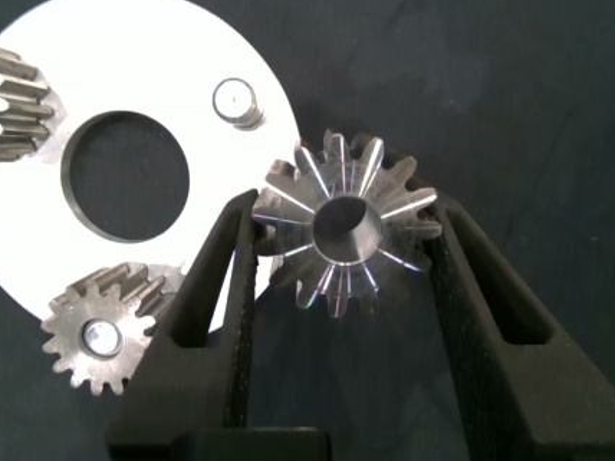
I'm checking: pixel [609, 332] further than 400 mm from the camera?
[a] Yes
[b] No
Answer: b
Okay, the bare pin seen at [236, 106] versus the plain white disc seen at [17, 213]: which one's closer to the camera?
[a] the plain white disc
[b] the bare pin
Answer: b
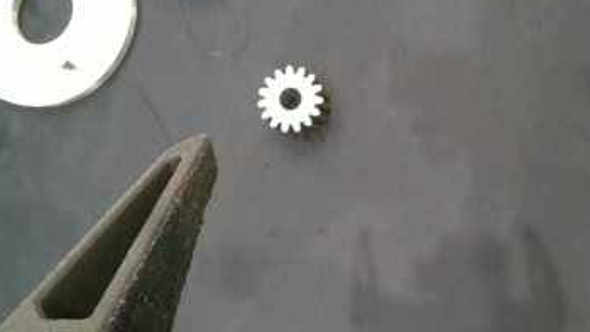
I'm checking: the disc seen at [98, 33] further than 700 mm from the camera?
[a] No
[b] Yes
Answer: a
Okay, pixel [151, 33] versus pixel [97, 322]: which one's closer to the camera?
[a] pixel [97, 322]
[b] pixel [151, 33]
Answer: a
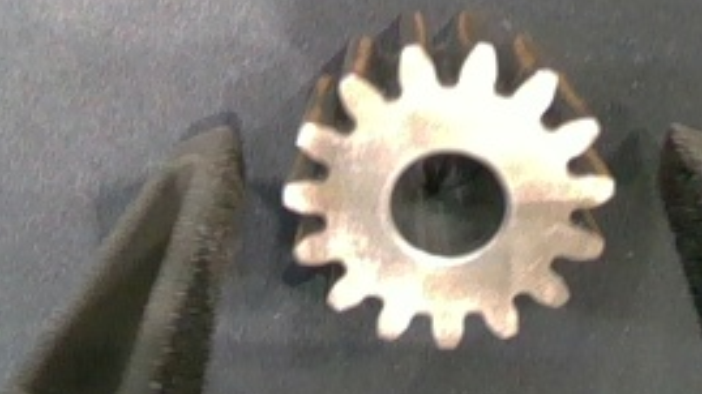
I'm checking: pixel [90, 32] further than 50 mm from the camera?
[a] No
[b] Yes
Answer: b
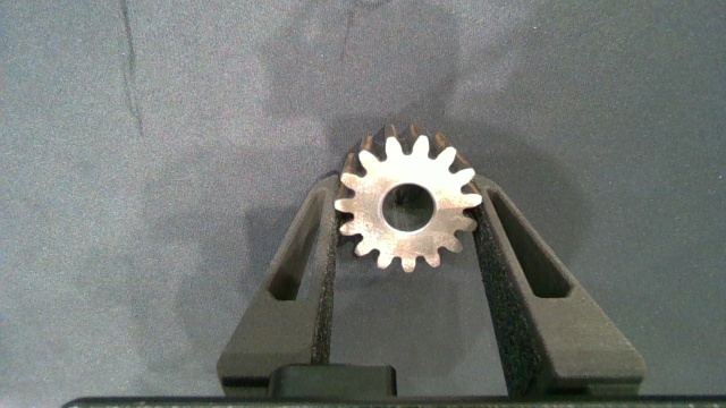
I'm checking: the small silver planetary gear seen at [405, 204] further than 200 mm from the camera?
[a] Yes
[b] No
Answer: b
